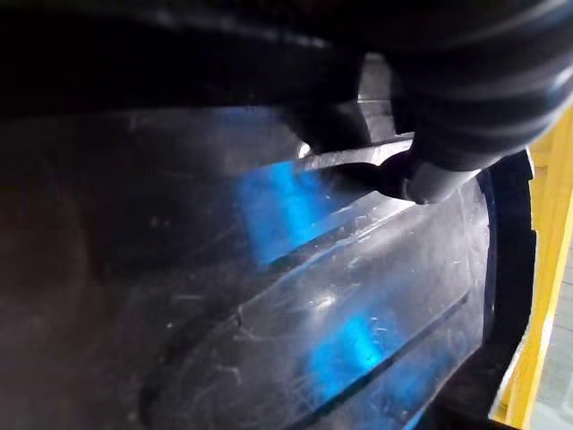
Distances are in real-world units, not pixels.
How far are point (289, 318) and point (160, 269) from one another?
0.041 m

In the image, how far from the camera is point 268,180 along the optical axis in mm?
83

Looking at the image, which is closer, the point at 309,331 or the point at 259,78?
the point at 259,78

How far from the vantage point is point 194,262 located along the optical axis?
0.236ft

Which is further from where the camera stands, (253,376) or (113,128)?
(253,376)

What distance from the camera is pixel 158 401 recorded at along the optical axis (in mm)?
75

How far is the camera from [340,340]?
0.341ft

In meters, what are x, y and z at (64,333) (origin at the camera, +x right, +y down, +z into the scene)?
(-0.047, 0.021, 0.058)

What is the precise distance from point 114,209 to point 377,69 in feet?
0.262

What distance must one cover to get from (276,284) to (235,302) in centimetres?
1.4

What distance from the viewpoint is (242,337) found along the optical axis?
0.080 m

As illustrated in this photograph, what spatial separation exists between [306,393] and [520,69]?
0.108 metres

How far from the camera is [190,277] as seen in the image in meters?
0.071

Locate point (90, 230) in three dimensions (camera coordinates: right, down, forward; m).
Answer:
(-0.043, 0.000, 0.061)

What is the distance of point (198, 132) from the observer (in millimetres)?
72

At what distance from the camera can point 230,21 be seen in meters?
0.055

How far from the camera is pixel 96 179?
6.1 cm

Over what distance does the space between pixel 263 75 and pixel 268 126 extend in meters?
0.014

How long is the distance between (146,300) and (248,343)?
0.031 meters

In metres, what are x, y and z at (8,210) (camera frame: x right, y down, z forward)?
(-0.052, -0.004, 0.051)
